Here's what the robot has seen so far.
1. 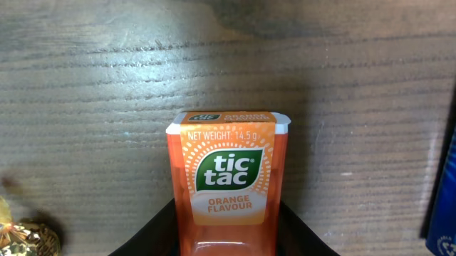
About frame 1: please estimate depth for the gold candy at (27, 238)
8.9 cm
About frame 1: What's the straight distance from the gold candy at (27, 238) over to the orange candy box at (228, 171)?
8.4 cm
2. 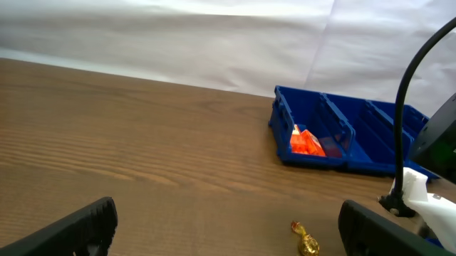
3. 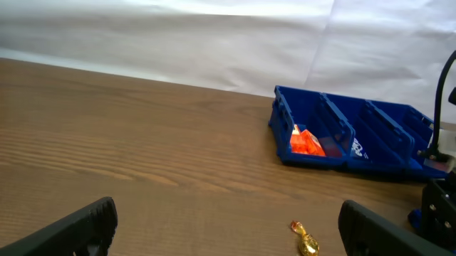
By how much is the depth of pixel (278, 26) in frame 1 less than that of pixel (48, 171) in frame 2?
23.1 cm
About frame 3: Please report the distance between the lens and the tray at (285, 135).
37.9 cm
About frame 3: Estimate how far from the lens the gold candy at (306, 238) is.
26.5 cm
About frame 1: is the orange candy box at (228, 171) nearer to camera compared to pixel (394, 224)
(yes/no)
yes
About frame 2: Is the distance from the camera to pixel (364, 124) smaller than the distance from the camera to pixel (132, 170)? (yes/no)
no
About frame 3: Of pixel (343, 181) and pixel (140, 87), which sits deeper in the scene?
pixel (140, 87)
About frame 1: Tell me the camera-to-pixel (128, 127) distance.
8.5 cm
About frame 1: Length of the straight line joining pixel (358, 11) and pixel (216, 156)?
6.6 cm
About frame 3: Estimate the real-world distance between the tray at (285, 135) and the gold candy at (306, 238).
16.2 cm
